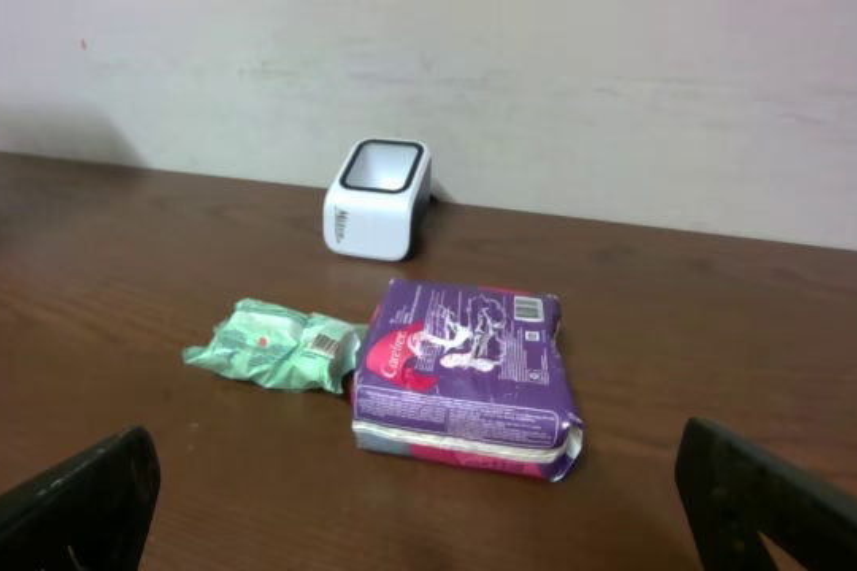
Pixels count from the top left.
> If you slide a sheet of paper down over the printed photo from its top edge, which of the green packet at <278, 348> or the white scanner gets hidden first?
the white scanner
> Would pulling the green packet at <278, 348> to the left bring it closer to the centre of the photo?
no
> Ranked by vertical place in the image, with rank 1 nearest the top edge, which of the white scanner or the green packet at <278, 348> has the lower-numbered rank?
the white scanner
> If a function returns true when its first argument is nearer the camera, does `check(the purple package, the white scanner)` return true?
yes
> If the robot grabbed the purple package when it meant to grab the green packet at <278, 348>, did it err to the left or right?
right
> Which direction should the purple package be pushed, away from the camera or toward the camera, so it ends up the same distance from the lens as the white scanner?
away from the camera
